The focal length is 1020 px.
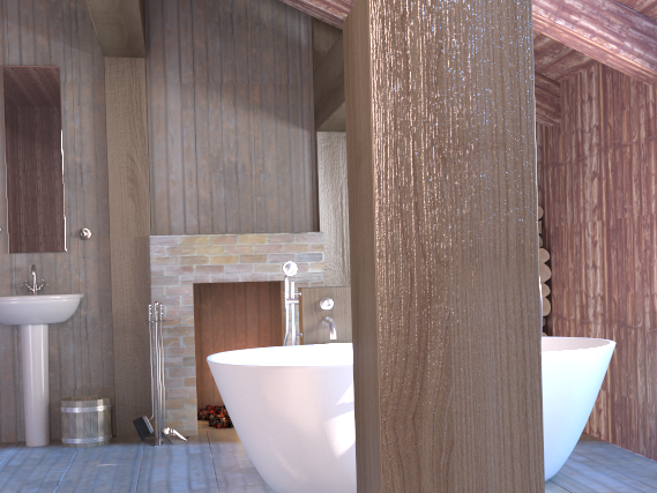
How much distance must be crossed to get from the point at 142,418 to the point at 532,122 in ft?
17.2

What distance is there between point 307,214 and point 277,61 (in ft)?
3.44

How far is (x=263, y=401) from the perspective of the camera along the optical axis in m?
4.37

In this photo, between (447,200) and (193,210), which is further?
(193,210)

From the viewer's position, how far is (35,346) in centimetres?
649

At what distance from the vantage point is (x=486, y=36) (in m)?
1.56

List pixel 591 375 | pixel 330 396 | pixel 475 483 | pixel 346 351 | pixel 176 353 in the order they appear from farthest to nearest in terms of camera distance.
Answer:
pixel 176 353 → pixel 346 351 → pixel 591 375 → pixel 330 396 → pixel 475 483

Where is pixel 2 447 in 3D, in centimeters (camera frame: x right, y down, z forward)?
(-202, 125, 650)

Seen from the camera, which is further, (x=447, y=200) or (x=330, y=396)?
(x=330, y=396)

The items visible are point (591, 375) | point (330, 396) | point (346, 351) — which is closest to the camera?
point (330, 396)

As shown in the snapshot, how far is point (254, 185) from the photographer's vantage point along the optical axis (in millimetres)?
6978

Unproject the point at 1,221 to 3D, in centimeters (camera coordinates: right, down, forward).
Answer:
(-209, -16, 674)

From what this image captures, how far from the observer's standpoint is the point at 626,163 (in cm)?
554

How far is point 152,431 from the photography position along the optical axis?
6445 mm

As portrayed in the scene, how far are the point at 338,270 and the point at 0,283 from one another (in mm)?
2178

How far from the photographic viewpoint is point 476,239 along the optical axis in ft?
5.07

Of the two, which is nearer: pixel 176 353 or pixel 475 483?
pixel 475 483

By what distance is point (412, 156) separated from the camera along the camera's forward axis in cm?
154

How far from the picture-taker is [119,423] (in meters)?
6.72

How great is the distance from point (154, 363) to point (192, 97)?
177cm

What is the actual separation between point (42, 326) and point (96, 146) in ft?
4.02

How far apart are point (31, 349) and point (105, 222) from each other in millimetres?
948

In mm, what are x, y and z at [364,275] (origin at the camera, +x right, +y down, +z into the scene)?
(57, 46, 1631)
